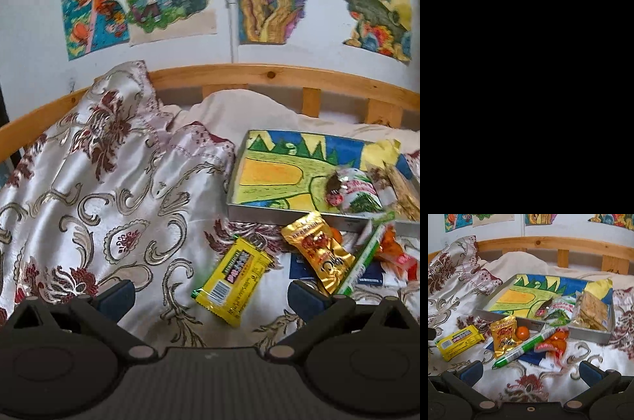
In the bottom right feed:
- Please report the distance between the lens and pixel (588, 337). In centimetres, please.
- Its depth is about 29.5 centimetres.
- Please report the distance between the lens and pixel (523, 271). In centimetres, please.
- Its depth is about 56.9 centimetres.
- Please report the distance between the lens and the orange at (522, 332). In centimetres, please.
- Its depth is about 32.8 centimetres.
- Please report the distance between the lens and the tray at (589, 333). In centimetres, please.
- Its depth is about 28.9 centimetres.
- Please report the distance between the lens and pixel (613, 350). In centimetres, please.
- Its depth is about 24.5 centimetres.
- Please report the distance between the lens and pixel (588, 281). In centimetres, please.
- Its depth is about 47.0 centimetres.
